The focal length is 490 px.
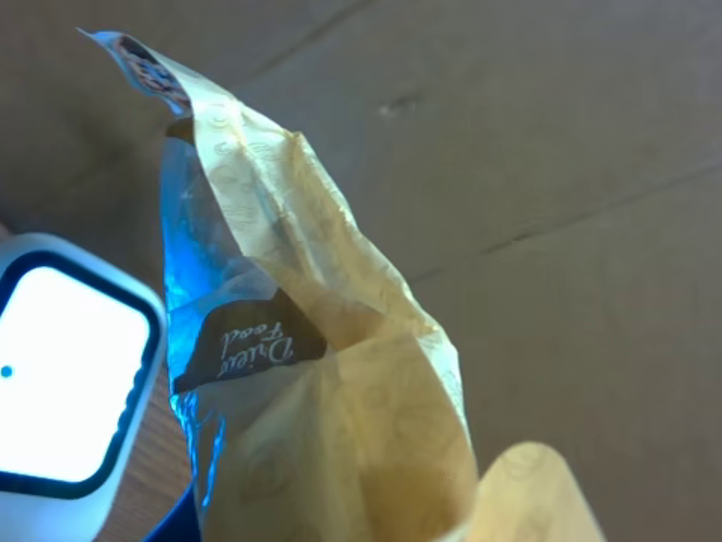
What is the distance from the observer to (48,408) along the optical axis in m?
0.175

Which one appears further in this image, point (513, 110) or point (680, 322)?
point (680, 322)

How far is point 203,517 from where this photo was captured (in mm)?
62

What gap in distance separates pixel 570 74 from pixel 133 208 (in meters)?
0.231

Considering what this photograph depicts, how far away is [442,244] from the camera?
0.268m

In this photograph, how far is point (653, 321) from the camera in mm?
288

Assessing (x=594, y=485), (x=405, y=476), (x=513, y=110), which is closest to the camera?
(x=405, y=476)

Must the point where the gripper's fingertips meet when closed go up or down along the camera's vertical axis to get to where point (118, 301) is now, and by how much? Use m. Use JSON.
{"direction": "up", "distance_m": 0.021}

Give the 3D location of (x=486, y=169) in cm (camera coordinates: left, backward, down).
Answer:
(-6.0, -23.9, -4.9)

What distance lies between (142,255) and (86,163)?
2.41 inches

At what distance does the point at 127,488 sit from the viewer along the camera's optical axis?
270 mm

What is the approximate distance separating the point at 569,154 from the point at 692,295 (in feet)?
0.385

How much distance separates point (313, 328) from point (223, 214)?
0.032m

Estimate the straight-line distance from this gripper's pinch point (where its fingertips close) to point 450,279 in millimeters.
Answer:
197

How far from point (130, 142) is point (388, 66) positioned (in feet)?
0.450

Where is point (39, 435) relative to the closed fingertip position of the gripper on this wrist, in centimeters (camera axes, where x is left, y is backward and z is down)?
(11.3, -7.7, 2.6)

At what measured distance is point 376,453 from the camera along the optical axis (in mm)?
64

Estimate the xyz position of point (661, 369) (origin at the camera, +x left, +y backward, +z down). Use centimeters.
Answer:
(-18.7, -31.2, 6.2)

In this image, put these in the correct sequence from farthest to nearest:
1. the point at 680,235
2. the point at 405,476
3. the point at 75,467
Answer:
the point at 680,235
the point at 75,467
the point at 405,476

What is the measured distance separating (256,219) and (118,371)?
14.5 centimetres

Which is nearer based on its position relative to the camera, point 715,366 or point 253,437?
point 253,437

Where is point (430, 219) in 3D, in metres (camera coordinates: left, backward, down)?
(-0.036, -0.258, -0.027)

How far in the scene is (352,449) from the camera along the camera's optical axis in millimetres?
64

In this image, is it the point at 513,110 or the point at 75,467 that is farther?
the point at 513,110

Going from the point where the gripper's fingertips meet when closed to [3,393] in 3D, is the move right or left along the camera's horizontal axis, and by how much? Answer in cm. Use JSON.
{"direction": "left", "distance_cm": 12.0}

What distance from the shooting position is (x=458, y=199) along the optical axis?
0.250 m

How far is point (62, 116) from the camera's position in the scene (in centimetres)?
24.0
